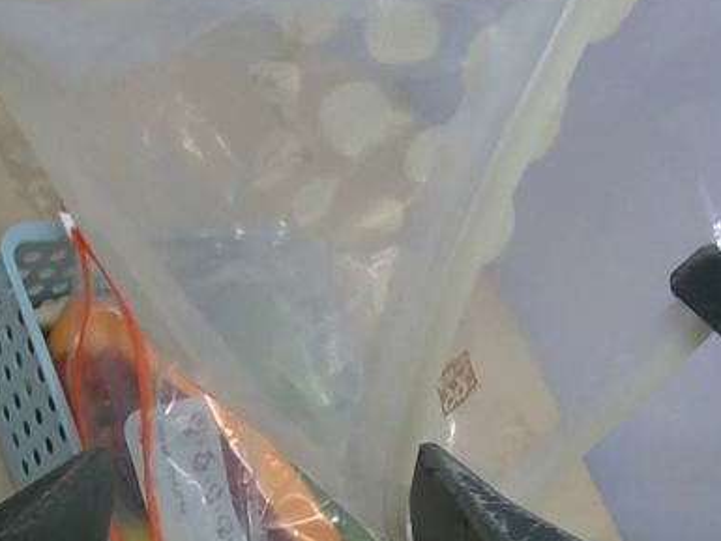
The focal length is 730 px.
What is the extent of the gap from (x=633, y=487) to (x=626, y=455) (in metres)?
0.04

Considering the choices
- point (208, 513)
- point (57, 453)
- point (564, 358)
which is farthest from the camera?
point (564, 358)

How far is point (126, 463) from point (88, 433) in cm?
2.3

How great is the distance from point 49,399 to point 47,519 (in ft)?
0.78

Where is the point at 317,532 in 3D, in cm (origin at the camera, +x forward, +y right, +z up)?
(38.5, -2.3, -14.2)

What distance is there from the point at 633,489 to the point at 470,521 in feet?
2.61

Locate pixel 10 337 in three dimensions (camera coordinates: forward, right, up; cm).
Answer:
(33.6, -16.9, -3.2)

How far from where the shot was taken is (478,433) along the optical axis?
67.5cm

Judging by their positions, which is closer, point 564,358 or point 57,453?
point 57,453

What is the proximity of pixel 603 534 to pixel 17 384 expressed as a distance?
642 mm

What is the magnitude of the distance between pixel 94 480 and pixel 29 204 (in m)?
0.38

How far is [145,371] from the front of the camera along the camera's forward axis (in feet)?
1.15

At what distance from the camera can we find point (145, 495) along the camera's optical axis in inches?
12.53

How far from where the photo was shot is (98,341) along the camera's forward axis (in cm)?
34.2

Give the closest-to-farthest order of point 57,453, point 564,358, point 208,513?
point 57,453 → point 208,513 → point 564,358

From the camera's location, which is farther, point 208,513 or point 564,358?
point 564,358

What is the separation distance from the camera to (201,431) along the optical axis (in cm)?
36.0

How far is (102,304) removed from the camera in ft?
1.15

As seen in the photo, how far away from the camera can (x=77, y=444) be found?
0.985 feet

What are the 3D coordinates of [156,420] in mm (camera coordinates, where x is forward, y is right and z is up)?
(344, -100, -73)

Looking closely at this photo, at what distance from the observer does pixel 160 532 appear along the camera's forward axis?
30.6 cm

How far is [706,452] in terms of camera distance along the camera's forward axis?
0.77 metres
